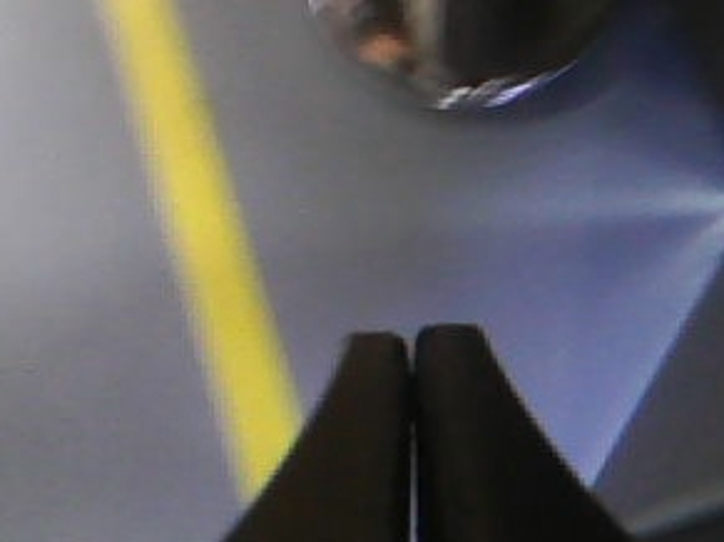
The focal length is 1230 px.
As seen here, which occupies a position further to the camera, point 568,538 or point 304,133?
point 304,133

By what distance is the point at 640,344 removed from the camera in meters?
1.080

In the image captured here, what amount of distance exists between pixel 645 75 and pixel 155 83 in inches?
18.42

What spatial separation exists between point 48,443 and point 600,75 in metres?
0.594

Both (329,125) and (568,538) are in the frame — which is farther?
(329,125)

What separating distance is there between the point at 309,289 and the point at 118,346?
0.559 feet

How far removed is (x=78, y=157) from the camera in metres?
1.141

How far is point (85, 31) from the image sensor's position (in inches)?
46.71

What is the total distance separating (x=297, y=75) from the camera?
1.169 meters

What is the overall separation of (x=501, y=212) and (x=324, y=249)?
0.537 feet

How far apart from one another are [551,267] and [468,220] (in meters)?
0.085

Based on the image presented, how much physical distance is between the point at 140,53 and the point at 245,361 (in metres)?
0.322

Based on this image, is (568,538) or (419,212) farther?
(419,212)

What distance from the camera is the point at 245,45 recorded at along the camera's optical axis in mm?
1179

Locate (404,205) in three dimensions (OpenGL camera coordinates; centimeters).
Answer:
(3.8, 6.0, -112.0)

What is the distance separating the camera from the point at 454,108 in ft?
3.738

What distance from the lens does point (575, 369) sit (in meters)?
1.074

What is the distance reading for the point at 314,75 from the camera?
1169mm

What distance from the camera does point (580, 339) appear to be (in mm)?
1081

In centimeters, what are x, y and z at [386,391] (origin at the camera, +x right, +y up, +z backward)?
(0.2, -1.0, -10.4)

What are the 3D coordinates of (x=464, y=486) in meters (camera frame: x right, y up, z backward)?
(0.007, -0.015, -0.091)
